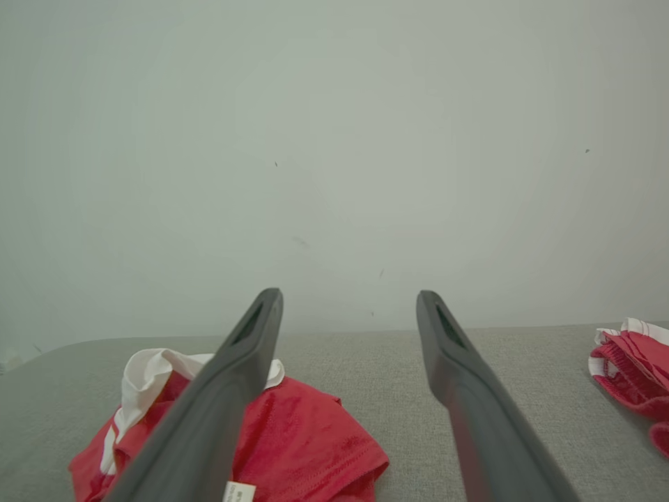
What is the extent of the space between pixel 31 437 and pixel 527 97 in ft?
2.578

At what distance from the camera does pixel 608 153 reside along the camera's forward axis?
1.758 ft

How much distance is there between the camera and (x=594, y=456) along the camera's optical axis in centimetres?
22.4

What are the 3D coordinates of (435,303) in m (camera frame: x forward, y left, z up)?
(0.096, -0.028, -0.015)

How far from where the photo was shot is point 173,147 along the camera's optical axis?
0.715 m

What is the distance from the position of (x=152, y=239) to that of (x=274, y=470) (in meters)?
0.713

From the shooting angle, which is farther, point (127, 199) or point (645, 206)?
point (127, 199)

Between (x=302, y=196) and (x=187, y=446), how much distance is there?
2.097 feet

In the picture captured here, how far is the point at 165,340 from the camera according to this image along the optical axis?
1.784 feet

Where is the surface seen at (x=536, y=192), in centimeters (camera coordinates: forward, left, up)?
(58.2, -35.6, 10.4)

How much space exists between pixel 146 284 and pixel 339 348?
2.006ft

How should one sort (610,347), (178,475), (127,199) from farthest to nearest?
(127,199), (610,347), (178,475)

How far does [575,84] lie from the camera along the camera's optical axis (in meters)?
0.522

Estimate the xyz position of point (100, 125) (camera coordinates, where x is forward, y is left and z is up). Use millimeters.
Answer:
(737, 497, 267)

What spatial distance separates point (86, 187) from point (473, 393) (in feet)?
3.119

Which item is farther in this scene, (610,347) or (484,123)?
(484,123)

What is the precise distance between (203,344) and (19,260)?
771mm

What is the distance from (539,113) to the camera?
0.546 metres

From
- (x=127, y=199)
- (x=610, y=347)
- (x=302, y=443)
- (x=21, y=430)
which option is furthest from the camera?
(x=127, y=199)

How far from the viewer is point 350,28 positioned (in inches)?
22.81

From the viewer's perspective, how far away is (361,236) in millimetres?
680

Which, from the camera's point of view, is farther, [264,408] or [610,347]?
[610,347]

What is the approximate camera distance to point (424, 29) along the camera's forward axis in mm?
555
